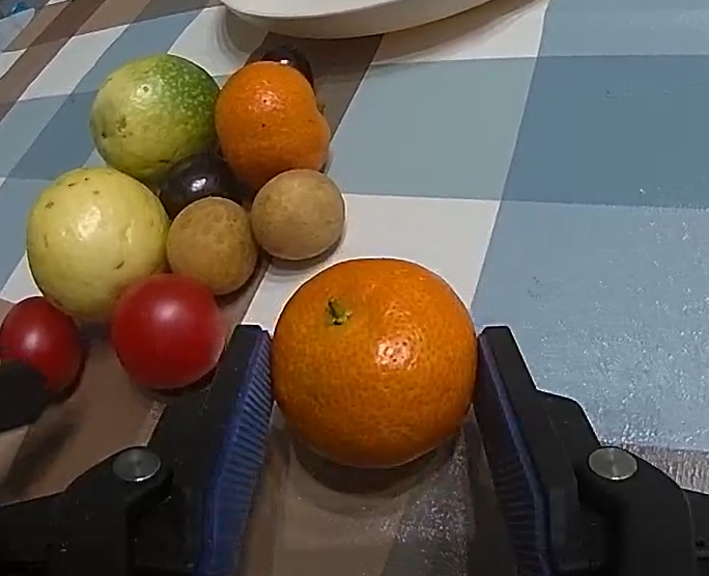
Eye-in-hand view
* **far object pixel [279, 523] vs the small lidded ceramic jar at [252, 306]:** Not in this picture
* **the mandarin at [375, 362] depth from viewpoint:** 4.4 inches
